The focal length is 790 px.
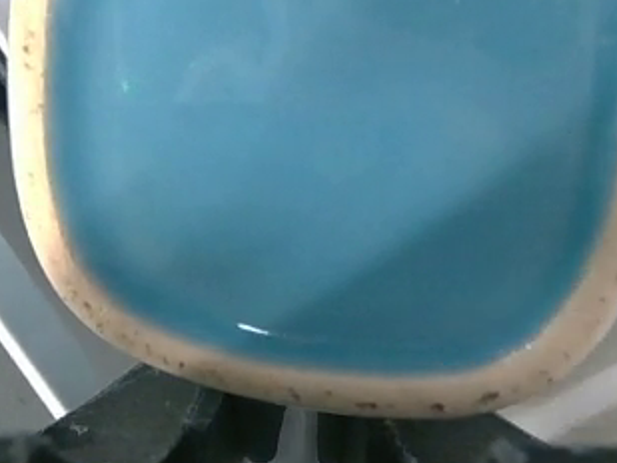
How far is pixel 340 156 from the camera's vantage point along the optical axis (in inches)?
2.80

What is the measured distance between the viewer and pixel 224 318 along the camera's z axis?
0.08m

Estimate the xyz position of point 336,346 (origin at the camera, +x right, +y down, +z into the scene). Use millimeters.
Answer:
(3, 11, 78)

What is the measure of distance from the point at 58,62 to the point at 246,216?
23 mm

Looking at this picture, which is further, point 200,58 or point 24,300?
point 24,300

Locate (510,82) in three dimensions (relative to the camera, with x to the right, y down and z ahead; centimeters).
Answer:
(1.8, -1.3, 6.8)

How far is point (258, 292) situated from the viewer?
0.08 metres

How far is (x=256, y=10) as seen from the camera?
0.07m

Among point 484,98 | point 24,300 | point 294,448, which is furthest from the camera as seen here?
point 24,300

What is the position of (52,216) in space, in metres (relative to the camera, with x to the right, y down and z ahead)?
(-0.025, -0.002, 0.077)

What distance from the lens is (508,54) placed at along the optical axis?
2.63 inches

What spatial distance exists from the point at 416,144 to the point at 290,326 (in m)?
0.02

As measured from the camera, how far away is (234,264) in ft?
0.25

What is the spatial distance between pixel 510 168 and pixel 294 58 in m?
0.02

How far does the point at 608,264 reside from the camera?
7.2cm

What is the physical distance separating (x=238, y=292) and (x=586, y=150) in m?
0.04

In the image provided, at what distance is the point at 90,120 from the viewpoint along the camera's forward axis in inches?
2.91

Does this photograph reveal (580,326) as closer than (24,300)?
Yes

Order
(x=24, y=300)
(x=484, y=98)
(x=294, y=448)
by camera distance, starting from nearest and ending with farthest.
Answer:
(x=484, y=98) < (x=294, y=448) < (x=24, y=300)

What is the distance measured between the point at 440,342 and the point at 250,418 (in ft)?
0.07

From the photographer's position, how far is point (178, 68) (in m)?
0.07

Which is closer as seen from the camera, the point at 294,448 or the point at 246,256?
the point at 246,256
